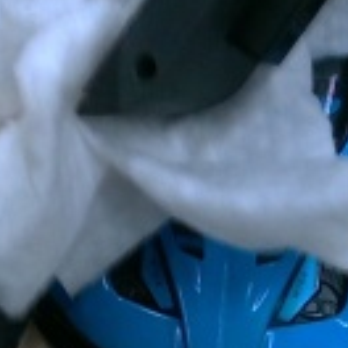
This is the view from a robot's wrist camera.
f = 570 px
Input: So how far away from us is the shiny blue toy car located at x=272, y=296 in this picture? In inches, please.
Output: approximately 3.0 inches
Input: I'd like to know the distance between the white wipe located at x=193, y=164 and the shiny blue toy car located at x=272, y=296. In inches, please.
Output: approximately 1.0 inches
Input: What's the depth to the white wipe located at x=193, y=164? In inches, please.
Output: approximately 2.4 inches
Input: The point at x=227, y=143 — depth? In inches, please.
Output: approximately 2.4 inches
